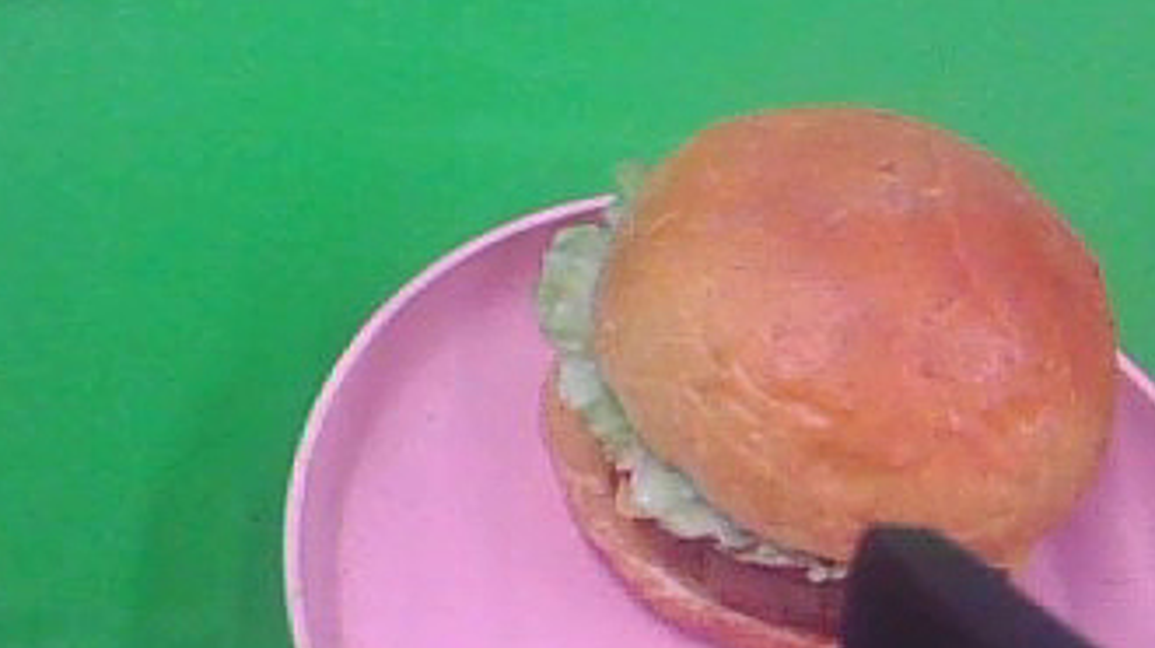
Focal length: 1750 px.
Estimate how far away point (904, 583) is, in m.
0.11
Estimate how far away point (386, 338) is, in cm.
41.7
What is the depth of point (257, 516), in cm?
41.1
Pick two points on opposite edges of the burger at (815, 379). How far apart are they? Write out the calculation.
True span ≈ 12.1 cm
Opposite edges: (592, 541), (1052, 209)
Span in pixels = sqrt((1052 - 592)^2 + (541 - 209)^2) = 567 px
